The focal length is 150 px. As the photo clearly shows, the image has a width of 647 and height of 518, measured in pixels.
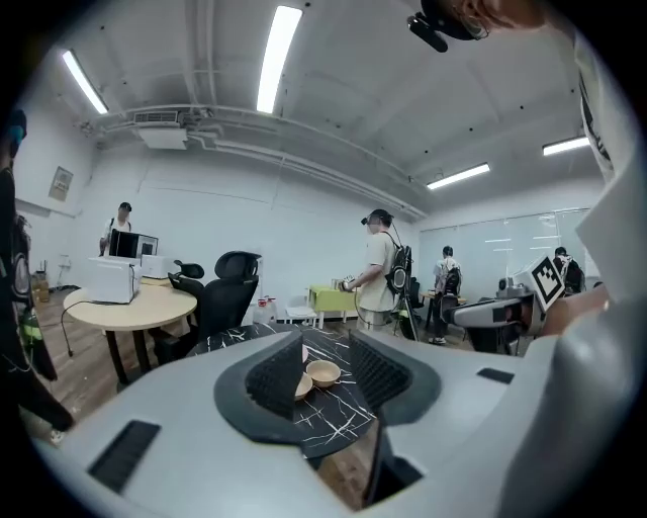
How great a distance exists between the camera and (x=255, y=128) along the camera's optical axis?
1.860 metres

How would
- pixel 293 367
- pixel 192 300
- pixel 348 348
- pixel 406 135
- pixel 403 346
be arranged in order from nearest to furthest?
pixel 403 346, pixel 293 367, pixel 348 348, pixel 192 300, pixel 406 135

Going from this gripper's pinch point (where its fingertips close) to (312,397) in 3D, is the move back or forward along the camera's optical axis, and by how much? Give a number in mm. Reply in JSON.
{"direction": "forward", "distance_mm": 255}

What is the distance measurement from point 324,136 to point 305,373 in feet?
10.665

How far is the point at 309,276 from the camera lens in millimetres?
2724

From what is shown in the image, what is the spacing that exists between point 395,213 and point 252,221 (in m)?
3.493

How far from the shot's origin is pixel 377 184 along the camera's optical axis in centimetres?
319.7

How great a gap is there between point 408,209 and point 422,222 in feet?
2.409

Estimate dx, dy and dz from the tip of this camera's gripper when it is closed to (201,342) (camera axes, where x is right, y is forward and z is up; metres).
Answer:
(-0.553, 0.413, -0.323)

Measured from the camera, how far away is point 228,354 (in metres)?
0.062

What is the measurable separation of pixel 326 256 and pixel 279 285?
1013 millimetres

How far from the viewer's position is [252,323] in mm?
2009

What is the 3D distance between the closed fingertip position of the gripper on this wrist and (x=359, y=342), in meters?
0.030

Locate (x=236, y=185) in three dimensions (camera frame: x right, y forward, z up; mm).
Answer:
(-1516, 2283, 1266)

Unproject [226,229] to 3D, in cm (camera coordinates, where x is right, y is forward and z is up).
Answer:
(-156.5, 220.9, 47.8)

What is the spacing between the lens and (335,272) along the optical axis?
2940mm

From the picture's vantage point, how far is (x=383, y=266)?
123.4cm

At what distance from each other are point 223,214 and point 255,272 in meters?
1.990

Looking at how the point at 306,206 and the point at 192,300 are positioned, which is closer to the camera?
the point at 192,300

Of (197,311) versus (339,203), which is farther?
(339,203)

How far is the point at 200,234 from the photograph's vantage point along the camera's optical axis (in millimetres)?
2032

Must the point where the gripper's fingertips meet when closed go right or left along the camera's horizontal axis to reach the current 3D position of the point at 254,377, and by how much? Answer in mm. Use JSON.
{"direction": "left", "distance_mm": 38}

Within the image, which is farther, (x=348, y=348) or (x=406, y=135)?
(x=406, y=135)

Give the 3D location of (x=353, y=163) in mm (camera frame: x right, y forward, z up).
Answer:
(642, 2952, 2061)

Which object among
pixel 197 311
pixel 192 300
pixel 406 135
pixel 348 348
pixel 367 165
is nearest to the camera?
pixel 348 348

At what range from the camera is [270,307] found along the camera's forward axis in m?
2.208

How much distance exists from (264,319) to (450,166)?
4.724 meters
